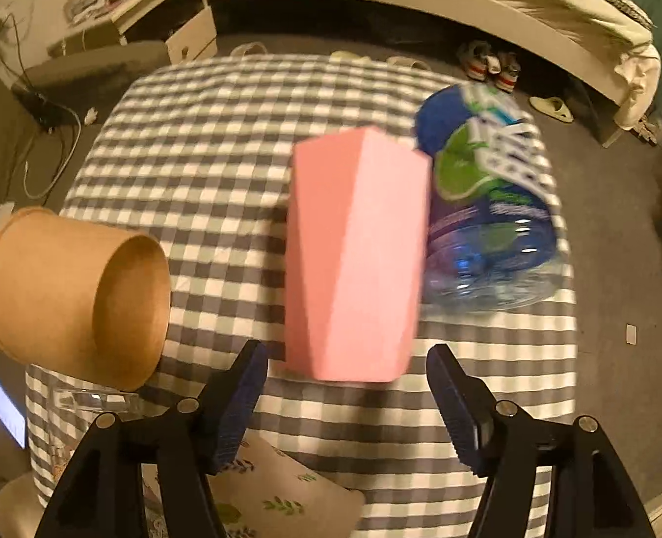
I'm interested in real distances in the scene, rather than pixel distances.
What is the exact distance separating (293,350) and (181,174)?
0.464 ft

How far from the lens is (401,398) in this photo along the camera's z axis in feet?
0.461

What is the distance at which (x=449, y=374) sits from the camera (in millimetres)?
88

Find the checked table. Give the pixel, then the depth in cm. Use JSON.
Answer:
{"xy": [230, 145], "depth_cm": 18.4}

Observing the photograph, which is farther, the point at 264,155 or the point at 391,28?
the point at 391,28

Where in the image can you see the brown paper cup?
(78, 292)

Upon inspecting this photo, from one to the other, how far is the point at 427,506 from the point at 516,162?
7.10 inches

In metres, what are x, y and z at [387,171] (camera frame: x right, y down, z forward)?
(0.022, -0.038, 0.112)

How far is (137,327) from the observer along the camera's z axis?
12.5 cm

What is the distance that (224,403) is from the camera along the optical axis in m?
0.075

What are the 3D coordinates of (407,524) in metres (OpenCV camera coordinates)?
(0.039, 0.140, 0.118)

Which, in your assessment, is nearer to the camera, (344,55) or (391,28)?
(344,55)

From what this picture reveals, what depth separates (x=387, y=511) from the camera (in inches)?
4.76

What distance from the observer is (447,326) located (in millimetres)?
152

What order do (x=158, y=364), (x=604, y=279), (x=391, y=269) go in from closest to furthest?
(x=391, y=269), (x=158, y=364), (x=604, y=279)

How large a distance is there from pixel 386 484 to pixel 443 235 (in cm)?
12.8

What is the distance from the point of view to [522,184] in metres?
0.106

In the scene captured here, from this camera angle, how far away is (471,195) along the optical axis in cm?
11.0

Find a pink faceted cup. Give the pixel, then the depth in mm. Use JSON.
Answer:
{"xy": [356, 253], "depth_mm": 106}

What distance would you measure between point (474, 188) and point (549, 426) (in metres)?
0.092

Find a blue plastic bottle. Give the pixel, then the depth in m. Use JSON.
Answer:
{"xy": [490, 204], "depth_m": 0.104}
